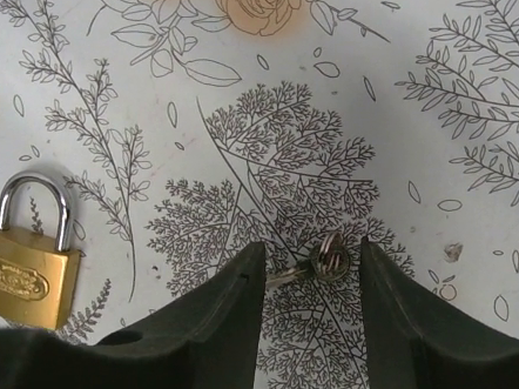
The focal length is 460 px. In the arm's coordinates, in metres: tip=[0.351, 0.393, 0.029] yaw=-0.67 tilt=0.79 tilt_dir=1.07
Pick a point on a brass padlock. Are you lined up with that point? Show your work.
Brass padlock: at (27, 269)
Going straight down, the gripper lands at: (317, 244)
Gap right in the picture ≈ -0.106 m
Gap up in the picture ≈ -0.011 m
Picture right, in the arm's axes = (cos(yaw), sin(yaw)) = (cos(-0.67), sin(-0.67)) = (0.784, -0.621)
Picture up, in the arm's axes = (-sin(yaw), cos(yaw)) = (0.621, 0.784)
Move = gap right × picture right + gap up × picture up = -0.106 × (0.784, -0.621) + (-0.011) × (0.621, 0.784) = (-0.090, 0.057) m
Target = tip + move = (0.351, 0.393) + (-0.090, 0.057) = (0.261, 0.450) m
Distance to move = √((-0.090)² + 0.057²) = 0.107 m
Lined up (within 0.02 m)? 0.107 ≥ 0.02, so no
